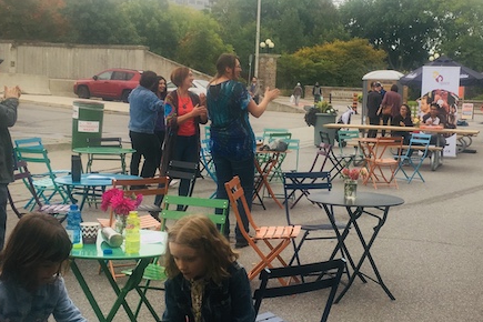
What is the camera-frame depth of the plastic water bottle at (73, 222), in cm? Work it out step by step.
Opposite edges: (73, 203), (75, 247)
Physical size across the view ~ 26.5 cm
Size in the image = sqrt((75 - 73)**2 + (247 - 203)**2) = 44 px
Focal length ~ 630 px
Depth = focal length * physical size / size in the image = 630 * 26.5 / 44 = 379.4 cm
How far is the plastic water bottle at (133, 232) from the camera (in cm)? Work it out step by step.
Opposite edges: (133, 210), (132, 254)
Physical size across the view ~ 24.9 cm
Size in the image = sqrt((133 - 132)**2 + (254 - 210)**2) = 44 px
Depth = focal length * physical size / size in the image = 630 * 24.9 / 44 = 356.5 cm
